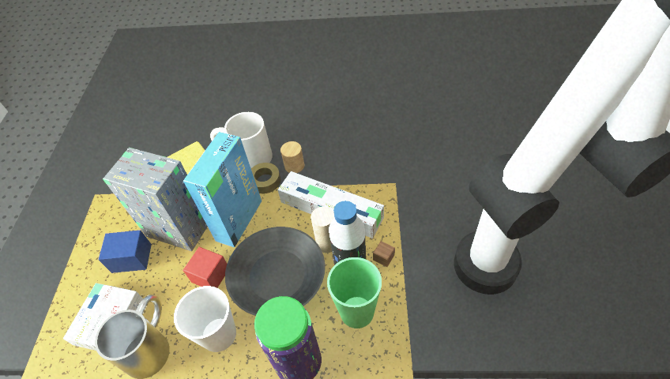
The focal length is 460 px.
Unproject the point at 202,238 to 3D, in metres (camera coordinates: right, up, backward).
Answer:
(-0.222, -0.081, -0.778)

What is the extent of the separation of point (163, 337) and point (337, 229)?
0.296 metres

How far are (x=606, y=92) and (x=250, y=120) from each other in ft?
1.906

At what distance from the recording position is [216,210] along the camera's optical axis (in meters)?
0.676

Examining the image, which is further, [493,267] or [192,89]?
[192,89]

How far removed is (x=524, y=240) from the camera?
28.80 inches

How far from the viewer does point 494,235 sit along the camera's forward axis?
23.36 inches

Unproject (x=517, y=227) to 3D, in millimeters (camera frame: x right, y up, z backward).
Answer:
(213, -45, -540)

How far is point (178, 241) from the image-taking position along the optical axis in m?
0.748

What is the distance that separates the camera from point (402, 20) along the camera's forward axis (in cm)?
111.5

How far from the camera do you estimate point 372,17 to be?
113.0 cm

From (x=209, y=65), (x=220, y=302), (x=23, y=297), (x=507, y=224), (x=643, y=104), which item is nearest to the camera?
(x=643, y=104)

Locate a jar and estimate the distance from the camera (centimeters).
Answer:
(287, 338), 50.9 centimeters

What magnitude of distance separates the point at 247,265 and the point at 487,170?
1.288 ft

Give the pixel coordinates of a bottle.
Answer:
(347,233)

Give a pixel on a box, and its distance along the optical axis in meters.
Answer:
(224, 189), 0.682 meters

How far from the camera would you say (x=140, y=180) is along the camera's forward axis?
65.4 centimetres

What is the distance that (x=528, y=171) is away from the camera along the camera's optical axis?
1.674 ft

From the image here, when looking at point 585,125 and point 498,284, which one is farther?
point 498,284

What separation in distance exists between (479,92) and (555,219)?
31.9 cm
